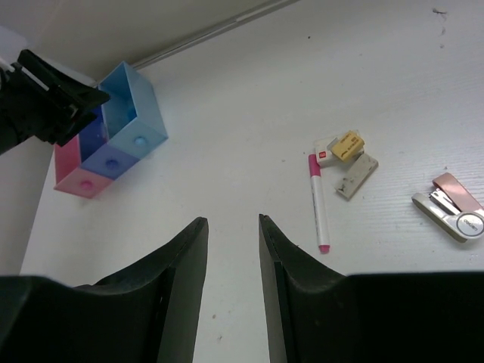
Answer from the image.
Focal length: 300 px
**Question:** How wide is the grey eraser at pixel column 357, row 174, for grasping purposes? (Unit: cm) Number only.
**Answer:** 2.1

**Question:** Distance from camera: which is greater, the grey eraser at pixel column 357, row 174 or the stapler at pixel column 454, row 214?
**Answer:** grey eraser

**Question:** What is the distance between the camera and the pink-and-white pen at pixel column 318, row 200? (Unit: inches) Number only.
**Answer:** 14.3

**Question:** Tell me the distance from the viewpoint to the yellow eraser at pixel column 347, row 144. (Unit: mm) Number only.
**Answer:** 342

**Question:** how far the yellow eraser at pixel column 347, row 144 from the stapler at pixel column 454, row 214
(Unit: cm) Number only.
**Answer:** 12.5

